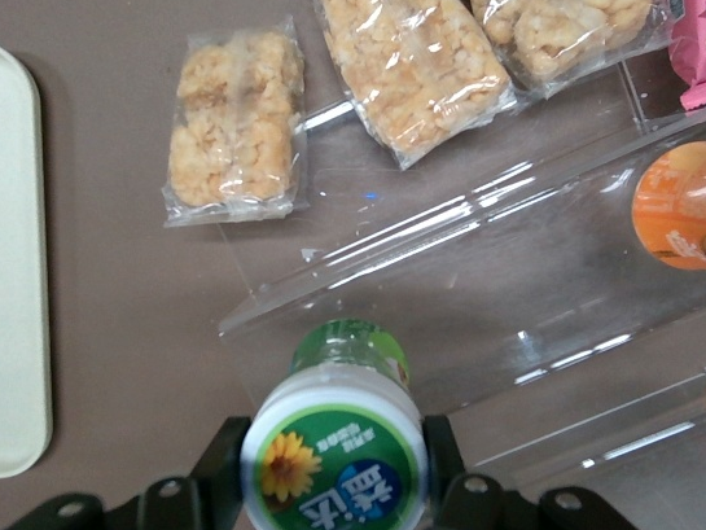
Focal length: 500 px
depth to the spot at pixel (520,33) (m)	0.23
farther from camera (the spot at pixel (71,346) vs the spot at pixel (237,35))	spot at pixel (71,346)
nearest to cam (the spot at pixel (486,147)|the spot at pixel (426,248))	spot at pixel (426,248)
